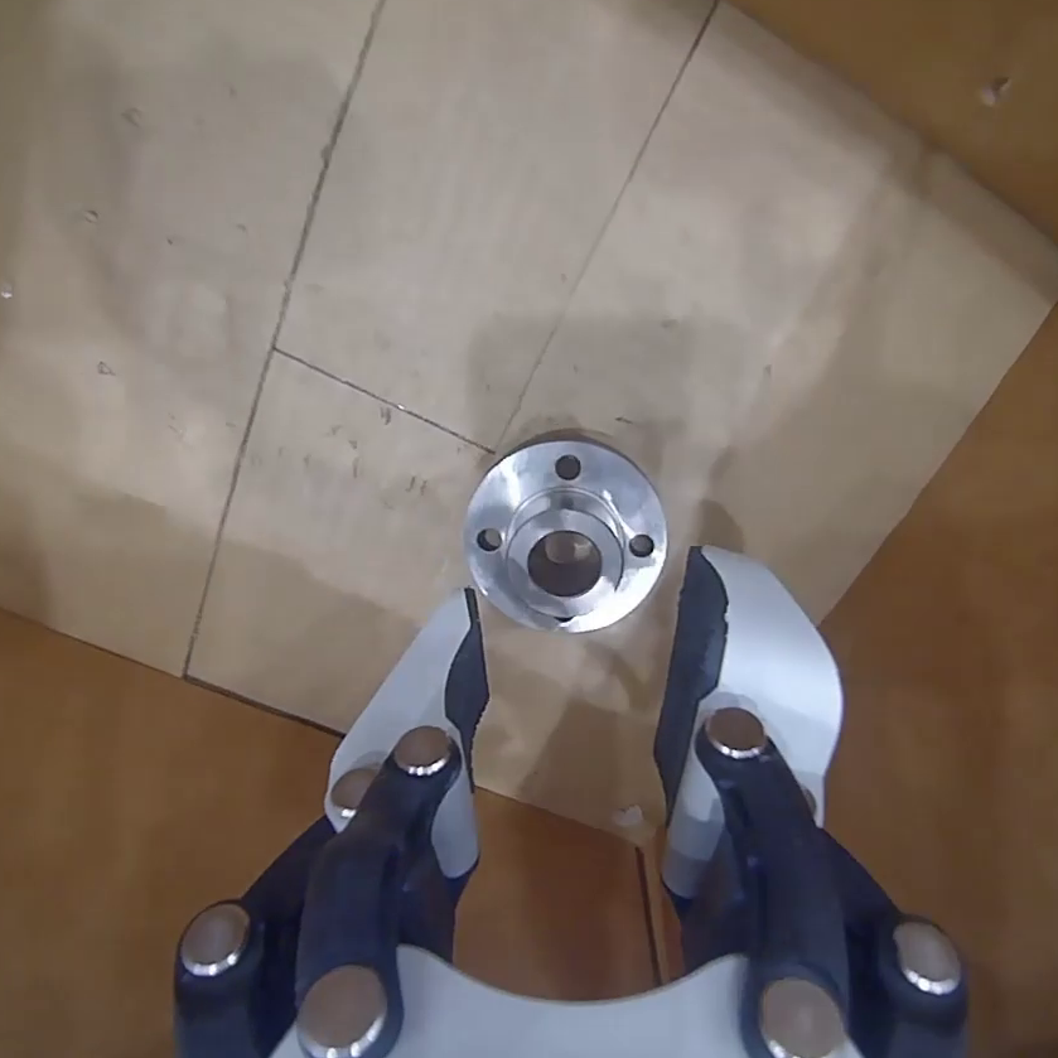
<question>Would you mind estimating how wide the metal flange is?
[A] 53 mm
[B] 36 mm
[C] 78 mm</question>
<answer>[A] 53 mm</answer>
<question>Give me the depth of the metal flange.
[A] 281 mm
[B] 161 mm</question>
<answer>[B] 161 mm</answer>
